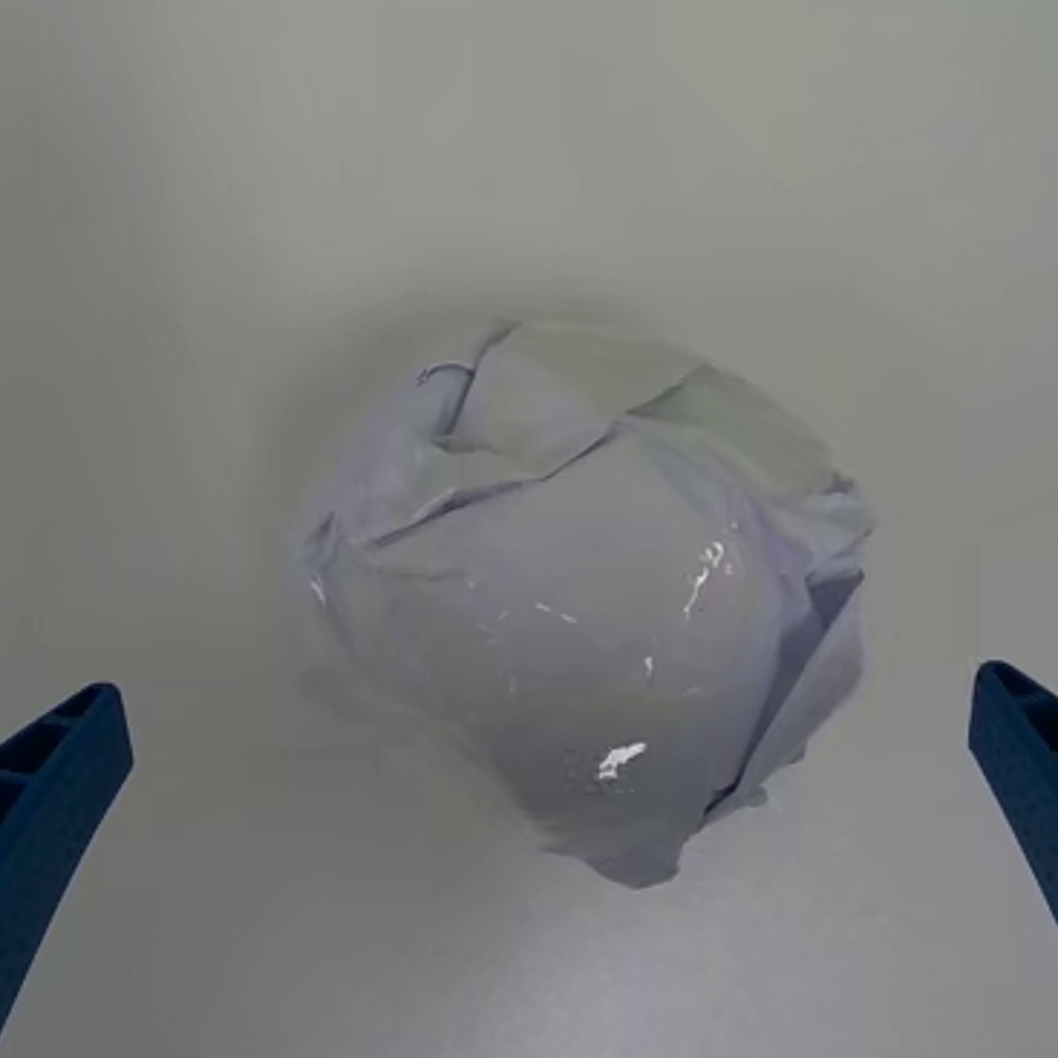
Input: From this photo, how wide is the trash seen at 624,595 in cm? Answer in JSON.
Output: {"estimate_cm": 7.1}
